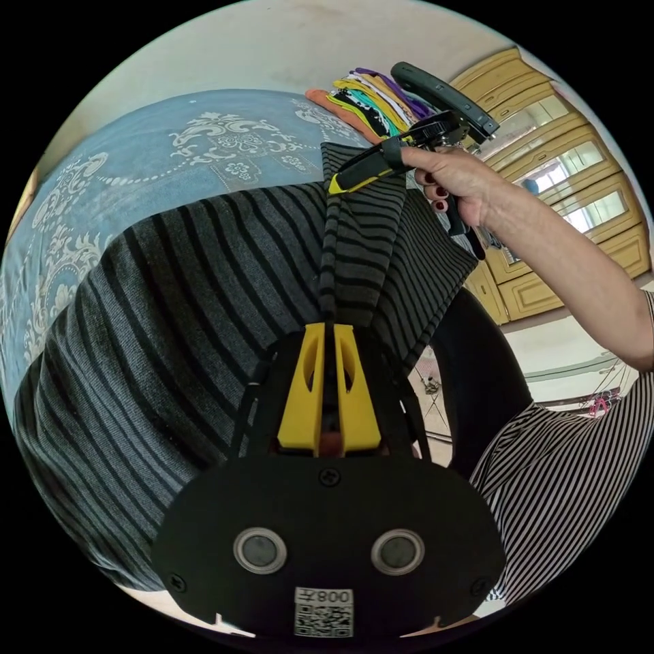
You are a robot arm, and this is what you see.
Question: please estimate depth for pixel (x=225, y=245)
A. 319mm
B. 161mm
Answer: B

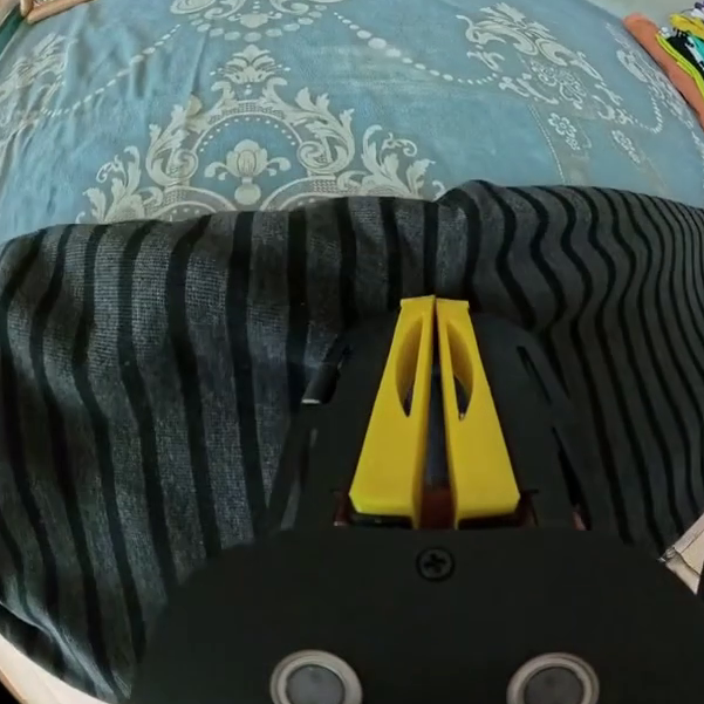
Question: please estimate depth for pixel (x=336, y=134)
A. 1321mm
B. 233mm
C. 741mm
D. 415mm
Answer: B

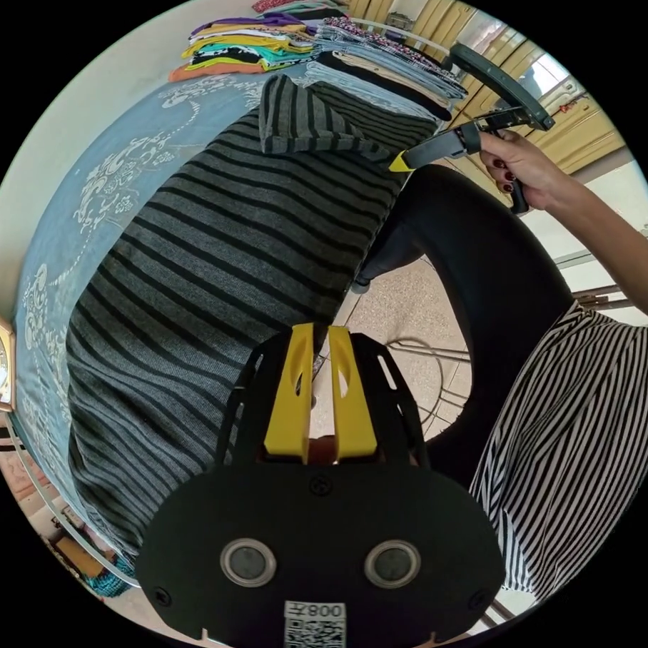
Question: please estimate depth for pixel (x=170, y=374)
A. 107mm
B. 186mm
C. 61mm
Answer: B

